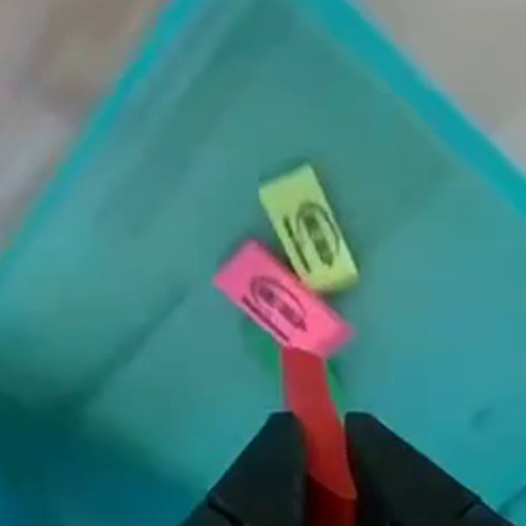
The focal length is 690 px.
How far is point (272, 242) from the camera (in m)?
0.245
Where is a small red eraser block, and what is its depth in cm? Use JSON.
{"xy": [331, 495], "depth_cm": 8.7}
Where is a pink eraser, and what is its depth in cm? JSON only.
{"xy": [255, 283], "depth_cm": 24.0}
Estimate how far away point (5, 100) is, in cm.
21.6
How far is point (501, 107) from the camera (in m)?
0.229
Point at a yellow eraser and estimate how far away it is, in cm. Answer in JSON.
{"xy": [293, 200], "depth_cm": 23.2}
